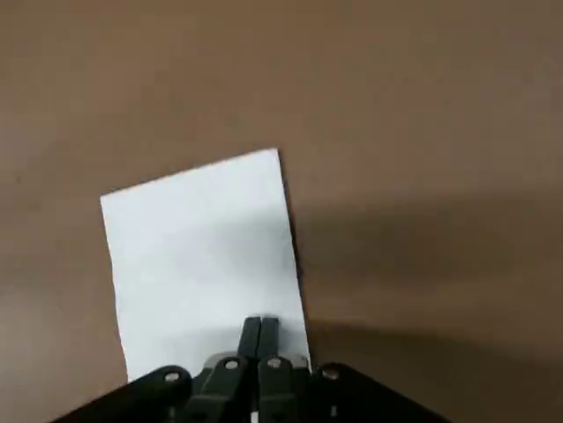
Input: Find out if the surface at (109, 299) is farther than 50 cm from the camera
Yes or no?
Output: no
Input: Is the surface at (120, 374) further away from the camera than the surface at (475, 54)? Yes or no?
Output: yes
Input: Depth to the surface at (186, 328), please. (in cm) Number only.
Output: 18.4
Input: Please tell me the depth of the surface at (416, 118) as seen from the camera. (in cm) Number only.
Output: 12.2
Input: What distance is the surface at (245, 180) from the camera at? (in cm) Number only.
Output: 15.8
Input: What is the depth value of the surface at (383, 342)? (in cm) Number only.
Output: 13.4
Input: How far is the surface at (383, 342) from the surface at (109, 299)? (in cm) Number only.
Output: 18.2
